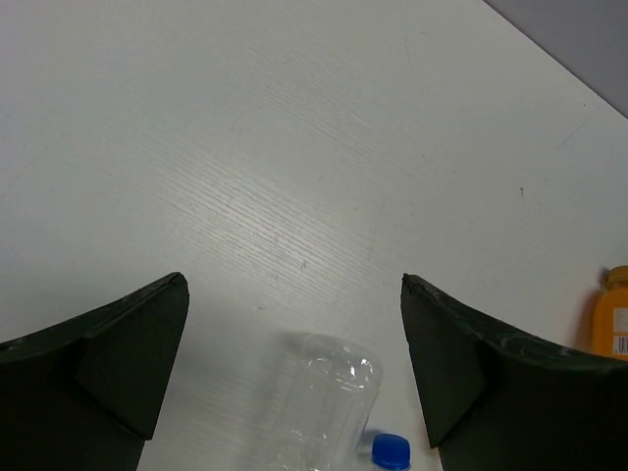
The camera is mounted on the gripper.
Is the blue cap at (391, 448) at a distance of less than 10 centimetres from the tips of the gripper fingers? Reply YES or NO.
NO
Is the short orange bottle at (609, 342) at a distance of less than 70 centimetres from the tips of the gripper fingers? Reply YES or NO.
YES
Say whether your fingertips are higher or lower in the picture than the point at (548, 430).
higher
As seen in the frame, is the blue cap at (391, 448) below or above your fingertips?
below
